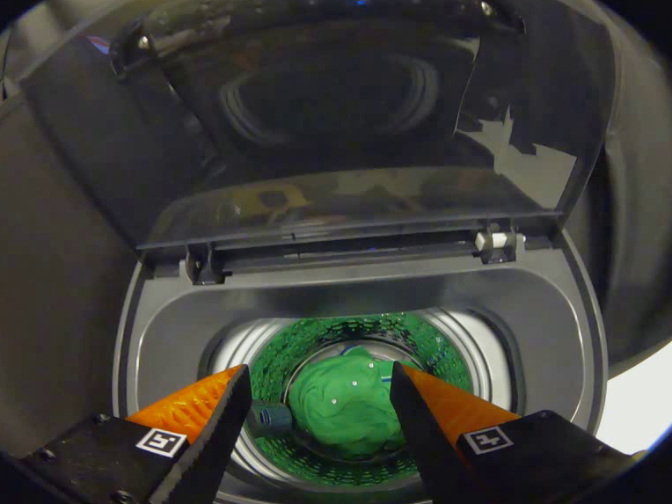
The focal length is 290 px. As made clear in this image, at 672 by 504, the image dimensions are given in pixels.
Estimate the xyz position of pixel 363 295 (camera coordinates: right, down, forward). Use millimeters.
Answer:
(20, 36, 208)

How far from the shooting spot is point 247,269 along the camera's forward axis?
206mm

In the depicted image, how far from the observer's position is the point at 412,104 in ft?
0.418

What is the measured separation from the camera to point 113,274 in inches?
7.55

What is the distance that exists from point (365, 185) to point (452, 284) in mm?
105

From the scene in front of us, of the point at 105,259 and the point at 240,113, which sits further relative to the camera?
the point at 105,259

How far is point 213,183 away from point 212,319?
0.134 meters

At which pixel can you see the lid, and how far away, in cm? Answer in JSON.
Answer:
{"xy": [318, 98], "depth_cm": 12.7}

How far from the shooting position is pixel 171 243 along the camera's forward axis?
197 mm

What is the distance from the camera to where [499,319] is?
8.48 inches

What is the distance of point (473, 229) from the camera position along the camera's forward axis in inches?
7.51

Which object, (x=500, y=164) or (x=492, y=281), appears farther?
(x=492, y=281)

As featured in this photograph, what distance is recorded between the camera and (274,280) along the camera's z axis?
0.648ft

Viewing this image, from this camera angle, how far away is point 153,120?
0.126 metres

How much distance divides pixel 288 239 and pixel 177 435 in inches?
6.13

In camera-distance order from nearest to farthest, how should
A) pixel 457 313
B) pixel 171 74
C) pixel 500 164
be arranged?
1. pixel 171 74
2. pixel 500 164
3. pixel 457 313

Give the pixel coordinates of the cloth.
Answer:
[345,410]

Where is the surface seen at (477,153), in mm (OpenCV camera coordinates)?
(84, -68, 148)

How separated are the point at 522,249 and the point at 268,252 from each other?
19.0cm
